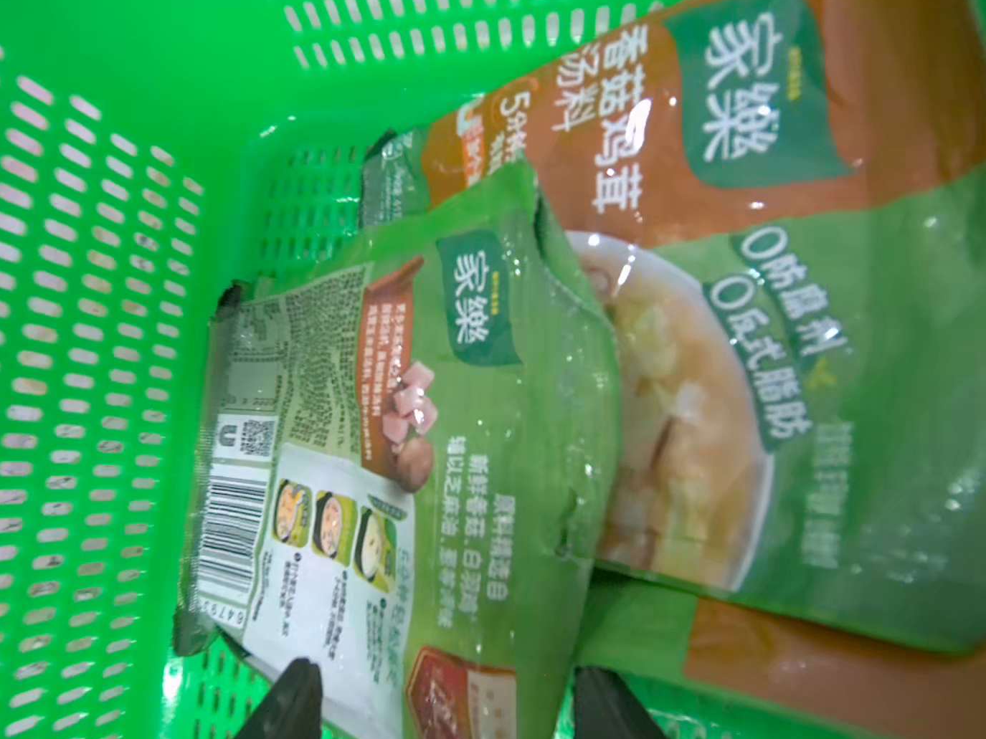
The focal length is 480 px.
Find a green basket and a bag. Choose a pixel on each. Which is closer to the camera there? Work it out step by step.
Green basket: at (67, 153), depth: about 14.0 cm
Bag: at (788, 177), depth: about 9.1 cm
Depths: 9.1 < 14.0
Closer: bag
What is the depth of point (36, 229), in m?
0.135
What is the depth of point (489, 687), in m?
0.094
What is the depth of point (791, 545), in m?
0.085
